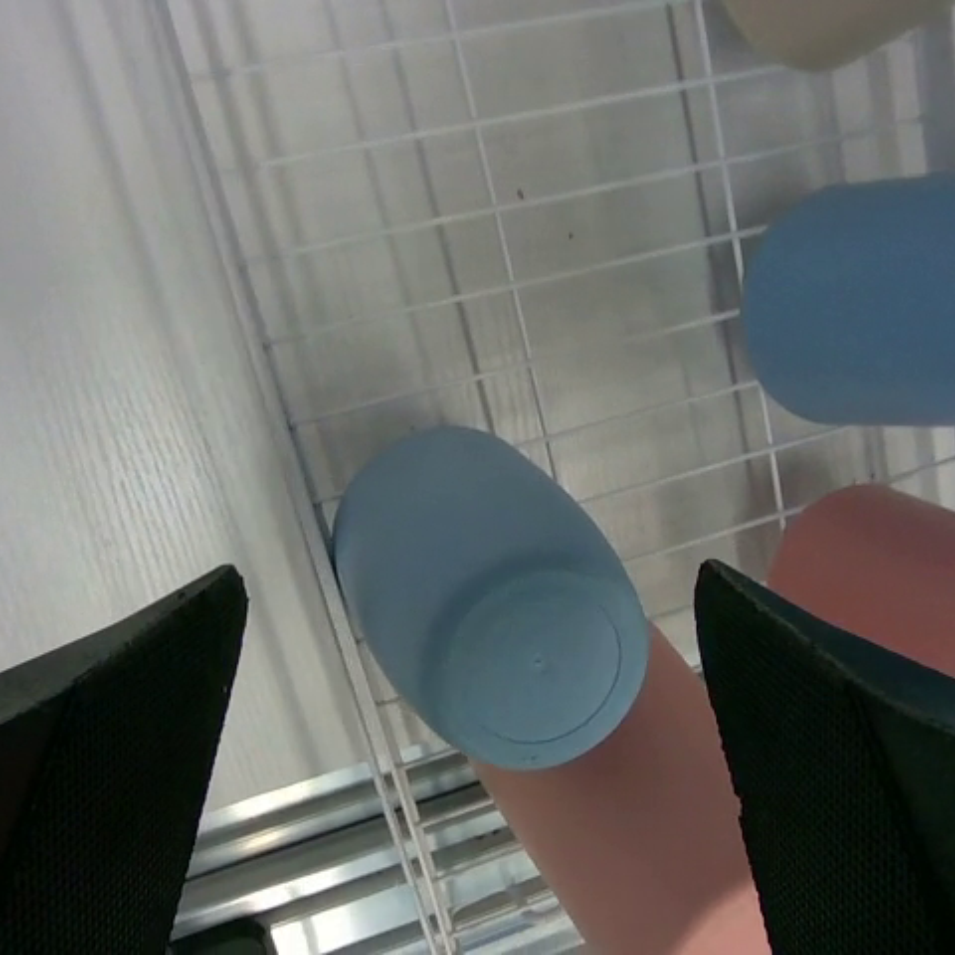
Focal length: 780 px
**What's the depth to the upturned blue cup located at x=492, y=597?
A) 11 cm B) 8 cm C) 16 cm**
C) 16 cm

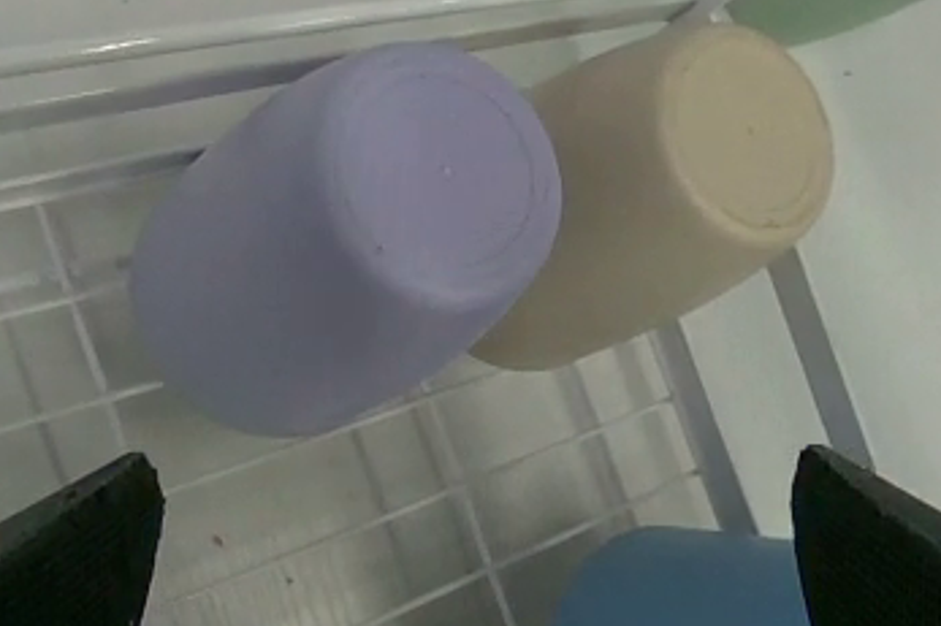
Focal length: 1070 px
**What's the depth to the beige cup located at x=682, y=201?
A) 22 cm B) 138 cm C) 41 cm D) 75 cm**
A) 22 cm

